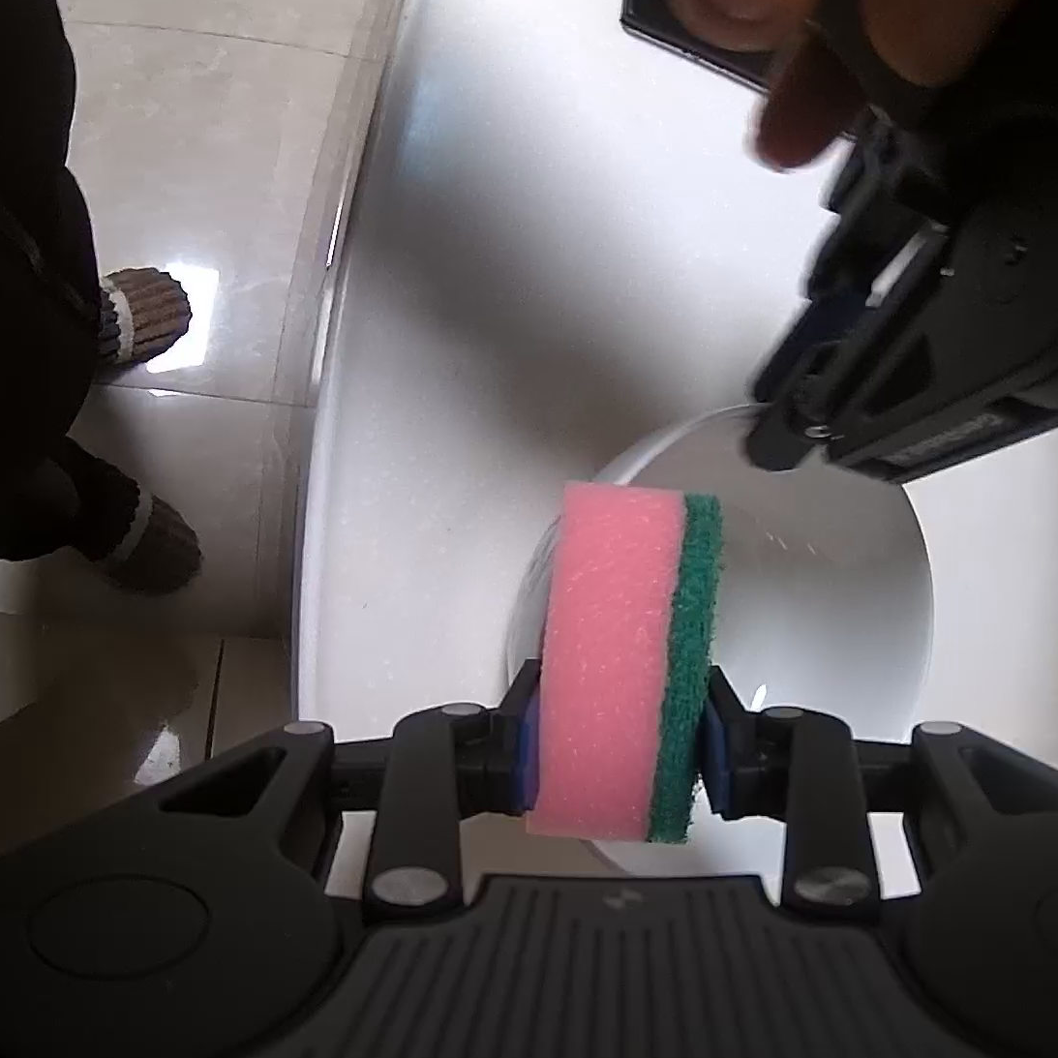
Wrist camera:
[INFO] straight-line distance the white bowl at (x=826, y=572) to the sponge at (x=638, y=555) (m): 0.16
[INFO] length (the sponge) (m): 0.06
